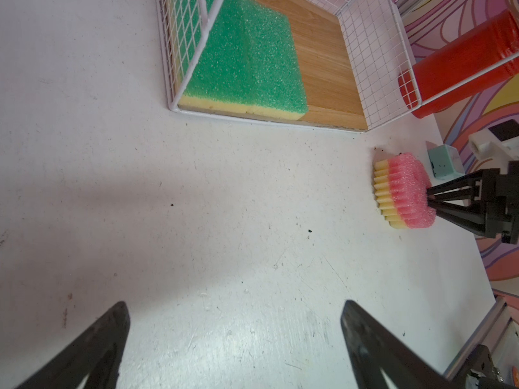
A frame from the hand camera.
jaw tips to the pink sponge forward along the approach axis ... 214 mm
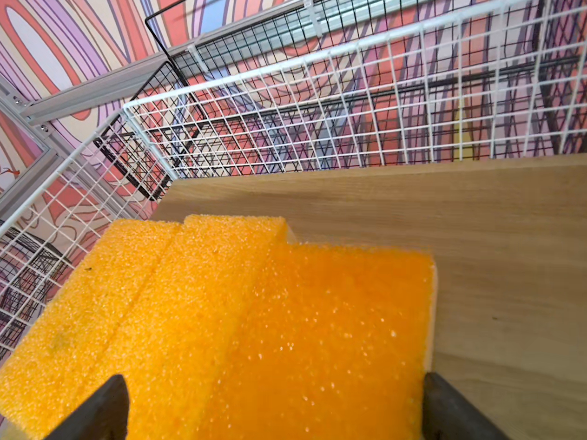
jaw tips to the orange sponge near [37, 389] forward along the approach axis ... 36 mm
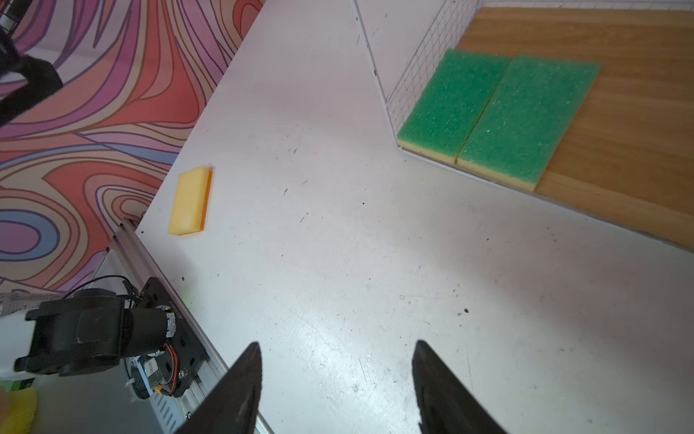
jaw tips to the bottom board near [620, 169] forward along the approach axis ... 138 mm
